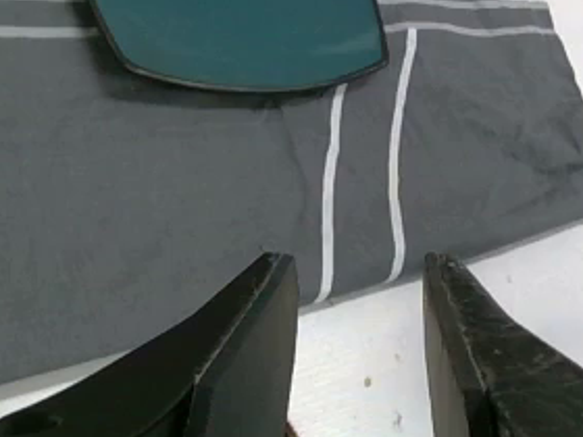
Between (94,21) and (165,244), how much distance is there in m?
0.12

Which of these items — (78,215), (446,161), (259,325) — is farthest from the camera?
(446,161)

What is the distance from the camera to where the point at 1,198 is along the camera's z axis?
0.37m

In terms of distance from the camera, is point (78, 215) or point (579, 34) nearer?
point (78, 215)

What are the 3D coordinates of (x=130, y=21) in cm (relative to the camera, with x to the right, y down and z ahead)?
(-8.1, -10.0, 42.1)

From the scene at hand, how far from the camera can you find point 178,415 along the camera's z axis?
0.08m

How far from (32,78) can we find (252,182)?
11.9cm

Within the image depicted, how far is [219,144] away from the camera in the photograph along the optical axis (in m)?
0.44

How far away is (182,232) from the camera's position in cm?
40.9

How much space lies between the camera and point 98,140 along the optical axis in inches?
15.96

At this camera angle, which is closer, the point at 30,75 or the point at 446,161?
the point at 30,75

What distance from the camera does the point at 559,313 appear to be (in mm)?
518

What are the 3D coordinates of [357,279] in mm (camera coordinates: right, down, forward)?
(36, 33, 442)

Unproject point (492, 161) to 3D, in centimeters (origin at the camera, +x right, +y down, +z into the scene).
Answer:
(13.2, -3.8, 52.5)

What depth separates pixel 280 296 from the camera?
5.53 inches

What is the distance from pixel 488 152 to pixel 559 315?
115 millimetres

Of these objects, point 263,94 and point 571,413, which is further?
point 263,94

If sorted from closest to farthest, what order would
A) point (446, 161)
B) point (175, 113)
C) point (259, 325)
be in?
point (259, 325) < point (175, 113) < point (446, 161)

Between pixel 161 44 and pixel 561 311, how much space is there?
30.0cm

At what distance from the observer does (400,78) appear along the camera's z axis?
0.51 metres

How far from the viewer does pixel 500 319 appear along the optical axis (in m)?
0.10

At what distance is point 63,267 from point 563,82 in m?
0.39

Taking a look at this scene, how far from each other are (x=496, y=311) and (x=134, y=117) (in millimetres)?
333
